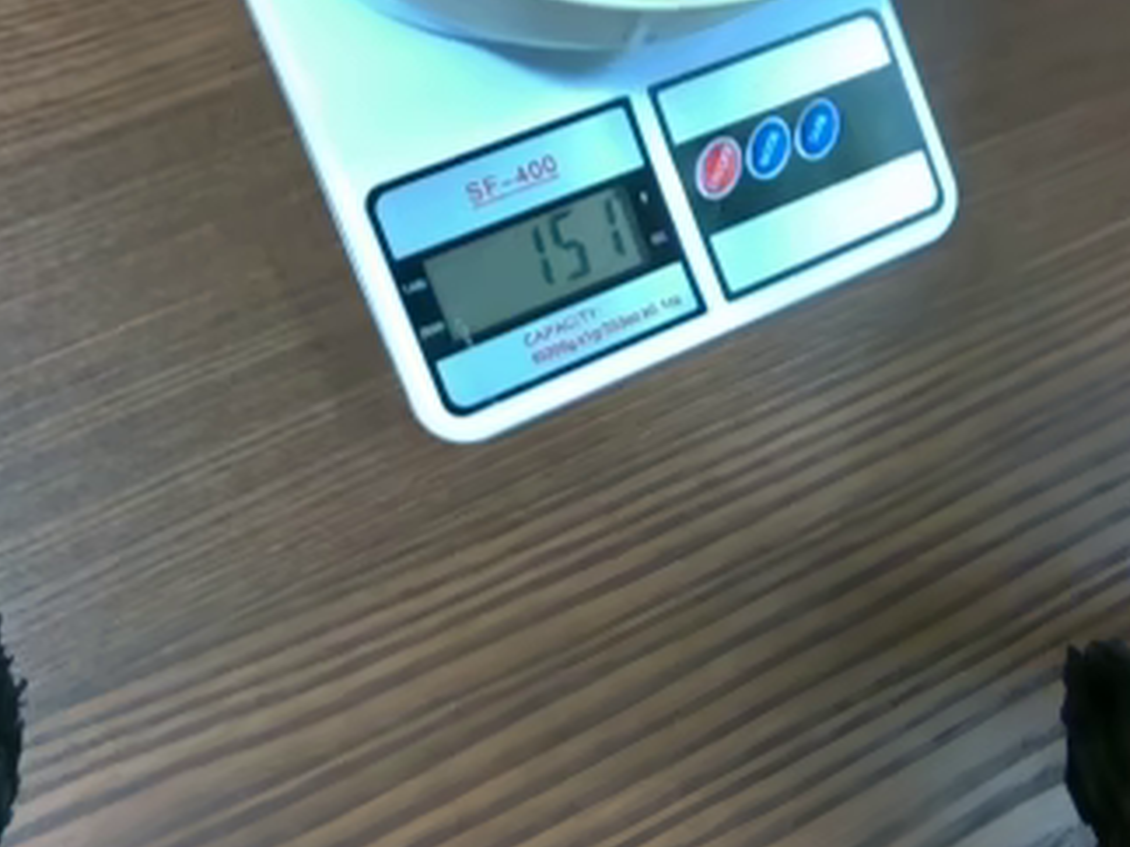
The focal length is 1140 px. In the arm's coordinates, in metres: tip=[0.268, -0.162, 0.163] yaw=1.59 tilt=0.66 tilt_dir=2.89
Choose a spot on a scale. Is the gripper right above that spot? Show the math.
Scale: at (351, 61)
Where the gripper would land: (410, 569)
Offset right in the picture ≈ -0.019 m
Offset up in the picture ≈ 0.112 m
Picture right, in the arm's axes = (cos(yaw), sin(yaw)) = (cos(1.59), sin(1.59)) = (-0.019, 1.000)
Picture up, in the arm's axes = (-sin(yaw), cos(yaw)) = (-1.000, -0.019)
Move = offset right * picture right + offset up * picture up = -0.019 * (-0.019, 1.000) + 0.112 * (-1.000, -0.019) = (-0.112, -0.021) m
Target = tip + move = (0.268, -0.162) + (-0.112, -0.021) = (0.156, -0.183) m
Length of the move = sqrt((-0.112)^2 + (-0.021)^2) = 0.114 m
Lined up (within 0.02 m)? 0.114 >= 0.02, so no
